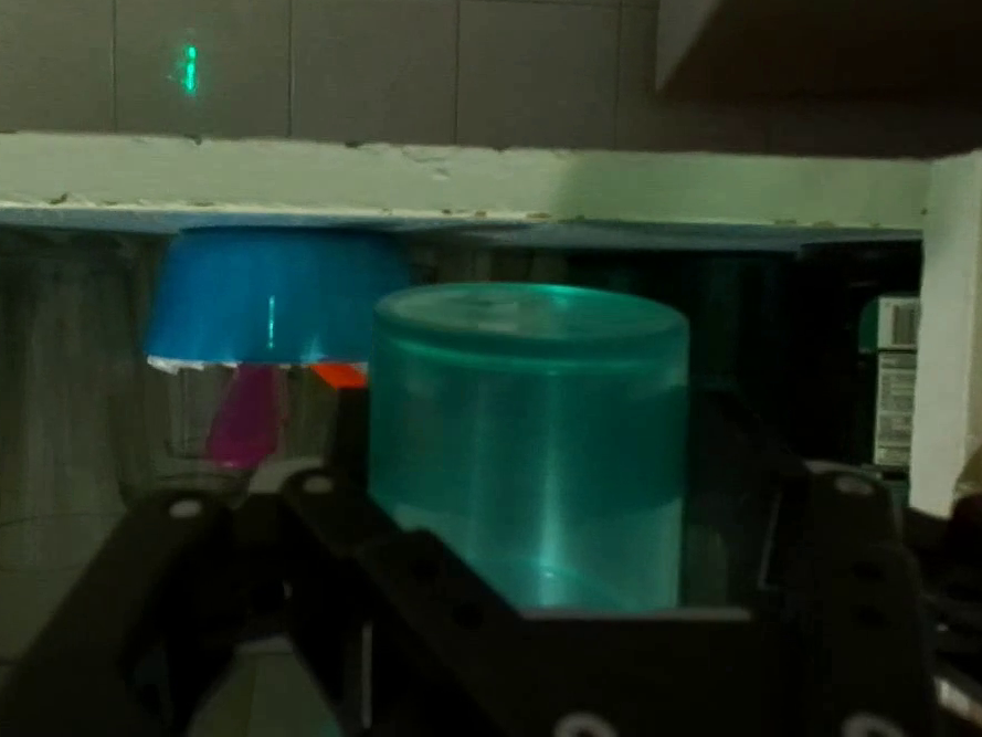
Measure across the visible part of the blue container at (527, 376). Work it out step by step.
True size ≈ 5.7 cm
Edge pixels: (370, 443), (684, 450)
Size in the image = √((684 - 370)² + (450 - 443)²) = 314 px
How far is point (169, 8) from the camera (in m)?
0.498
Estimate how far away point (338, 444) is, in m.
0.137
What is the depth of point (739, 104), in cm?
53.1
